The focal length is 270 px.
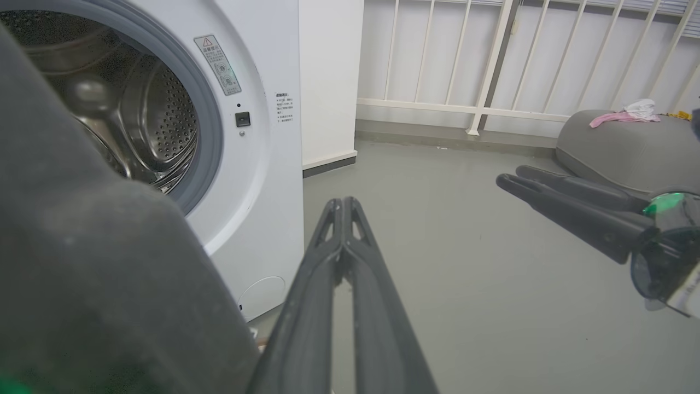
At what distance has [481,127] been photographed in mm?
1707

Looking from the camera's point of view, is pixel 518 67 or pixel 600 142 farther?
pixel 518 67

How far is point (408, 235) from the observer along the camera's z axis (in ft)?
3.13

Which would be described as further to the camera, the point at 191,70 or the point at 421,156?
the point at 421,156

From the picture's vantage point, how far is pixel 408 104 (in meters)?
1.81

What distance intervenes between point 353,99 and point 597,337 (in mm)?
1171

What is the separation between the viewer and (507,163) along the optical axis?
4.978 feet

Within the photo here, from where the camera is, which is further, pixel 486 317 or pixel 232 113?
pixel 486 317

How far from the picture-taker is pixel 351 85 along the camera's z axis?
123.1 centimetres

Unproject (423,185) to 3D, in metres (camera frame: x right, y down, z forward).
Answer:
(0.355, -0.016, 1.272)

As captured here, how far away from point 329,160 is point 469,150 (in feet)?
2.98

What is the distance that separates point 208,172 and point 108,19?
220 mm

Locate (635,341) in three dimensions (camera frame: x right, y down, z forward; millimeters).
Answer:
(719, 381, 618)

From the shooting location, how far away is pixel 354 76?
47.92 inches

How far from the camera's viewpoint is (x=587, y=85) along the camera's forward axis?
1.43 meters

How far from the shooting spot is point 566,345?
2.014ft

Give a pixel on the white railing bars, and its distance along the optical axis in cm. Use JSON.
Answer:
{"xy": [493, 55], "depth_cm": 145.8}

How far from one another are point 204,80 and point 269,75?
0.295ft
